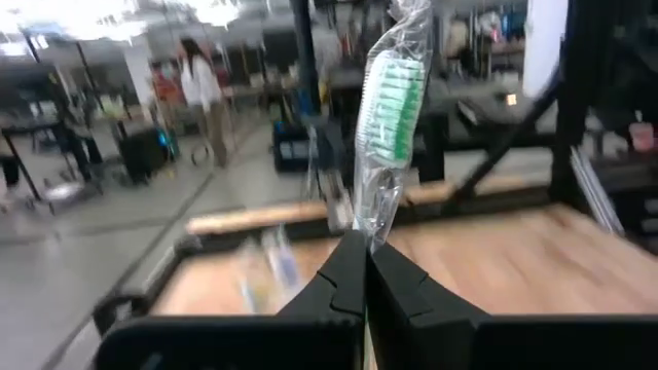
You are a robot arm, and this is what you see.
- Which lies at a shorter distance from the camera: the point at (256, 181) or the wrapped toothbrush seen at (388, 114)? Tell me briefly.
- Should be the wrapped toothbrush seen at (388, 114).
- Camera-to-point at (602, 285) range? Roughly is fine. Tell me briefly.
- About 429mm.
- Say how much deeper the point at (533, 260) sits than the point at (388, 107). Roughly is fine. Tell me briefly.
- By about 388mm.
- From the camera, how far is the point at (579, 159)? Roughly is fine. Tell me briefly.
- Maybe 576mm.
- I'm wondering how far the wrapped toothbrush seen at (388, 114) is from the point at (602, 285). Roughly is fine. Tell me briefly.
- Close to 491mm.
